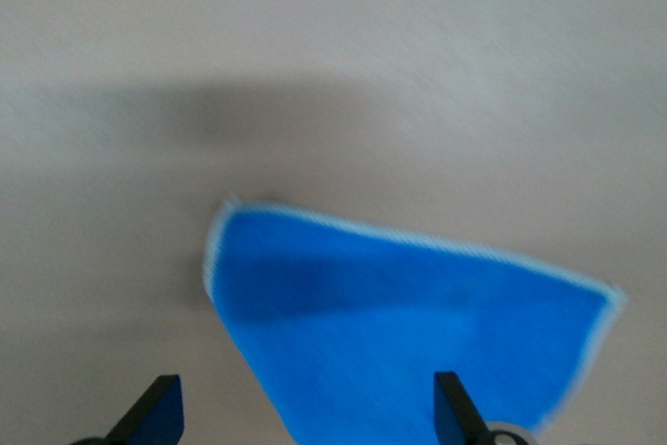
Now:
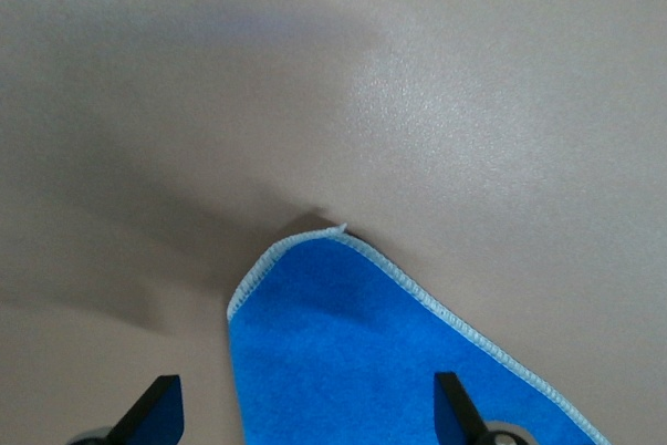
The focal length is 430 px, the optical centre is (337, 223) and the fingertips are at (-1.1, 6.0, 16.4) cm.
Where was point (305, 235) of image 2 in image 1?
[217, 218]
